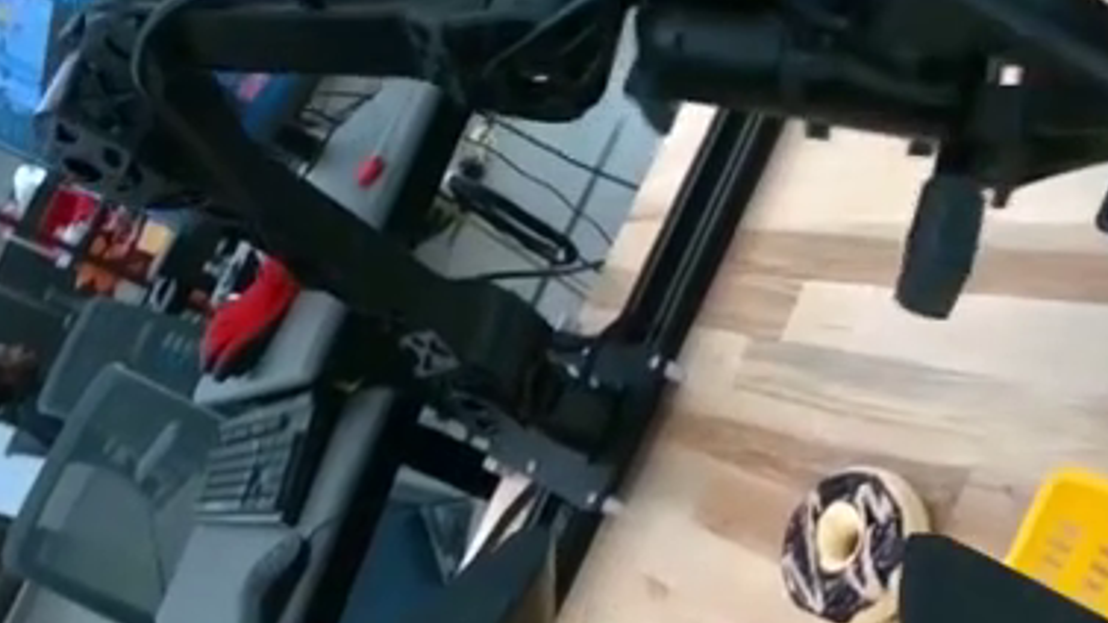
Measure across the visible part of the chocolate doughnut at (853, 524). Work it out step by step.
Real span ≈ 7.8 cm
Opposite edges: (821, 619), (877, 471)
Span in pixels = √((877 − 821)² + (619 − 471)²) = 158 px
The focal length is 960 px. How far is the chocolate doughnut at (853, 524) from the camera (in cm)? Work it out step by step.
Depth = focal length × real span / span in pixels = 960 × 7.8 / 158 = 47.4 cm
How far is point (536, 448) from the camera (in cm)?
73.6
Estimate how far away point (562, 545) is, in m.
0.693
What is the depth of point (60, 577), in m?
1.636
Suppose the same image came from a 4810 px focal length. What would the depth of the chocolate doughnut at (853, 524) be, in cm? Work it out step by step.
Depth = focal length × real span / span in pixels = 4810 × 7.8 / 158 = 237.5 cm
